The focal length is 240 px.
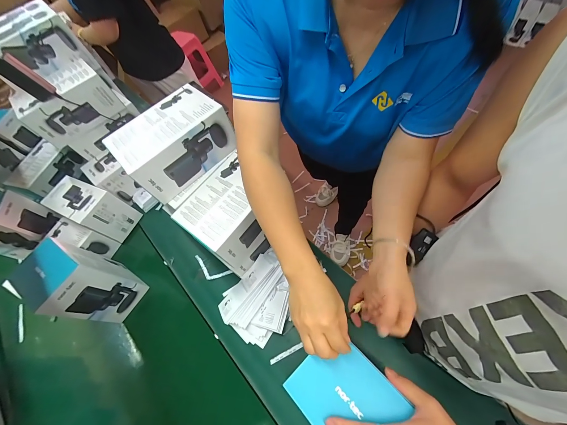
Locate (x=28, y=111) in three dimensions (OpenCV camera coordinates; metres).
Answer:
(-0.658, -0.261, 0.615)

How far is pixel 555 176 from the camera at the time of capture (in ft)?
0.658

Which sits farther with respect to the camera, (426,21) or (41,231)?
(41,231)

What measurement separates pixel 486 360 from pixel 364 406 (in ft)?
0.548

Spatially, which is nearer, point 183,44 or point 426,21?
point 426,21

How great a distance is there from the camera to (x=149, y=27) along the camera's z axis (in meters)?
1.057

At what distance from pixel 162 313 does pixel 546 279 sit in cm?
96.2

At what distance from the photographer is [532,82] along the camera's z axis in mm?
207

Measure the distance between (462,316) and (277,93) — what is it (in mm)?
418

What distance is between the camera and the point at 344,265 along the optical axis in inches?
53.99

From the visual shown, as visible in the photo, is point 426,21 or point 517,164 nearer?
point 517,164

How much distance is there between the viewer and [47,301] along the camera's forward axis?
0.492 meters

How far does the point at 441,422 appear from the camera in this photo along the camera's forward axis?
28.0cm

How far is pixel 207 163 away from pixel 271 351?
18.56 inches

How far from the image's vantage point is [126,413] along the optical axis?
662 mm

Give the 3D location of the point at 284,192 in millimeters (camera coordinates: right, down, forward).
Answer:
(1, -31, 377)

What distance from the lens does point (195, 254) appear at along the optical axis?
0.723m

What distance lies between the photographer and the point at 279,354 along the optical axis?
0.562 m

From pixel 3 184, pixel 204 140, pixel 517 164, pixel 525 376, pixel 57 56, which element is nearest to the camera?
pixel 517 164

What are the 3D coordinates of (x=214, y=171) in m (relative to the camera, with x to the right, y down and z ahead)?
(-0.165, -0.098, 0.571)

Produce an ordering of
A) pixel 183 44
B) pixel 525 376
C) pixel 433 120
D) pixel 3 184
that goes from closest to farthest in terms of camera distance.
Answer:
pixel 525 376 < pixel 433 120 < pixel 3 184 < pixel 183 44

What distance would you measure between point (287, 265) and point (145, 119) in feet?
1.485

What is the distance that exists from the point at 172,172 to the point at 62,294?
346 millimetres
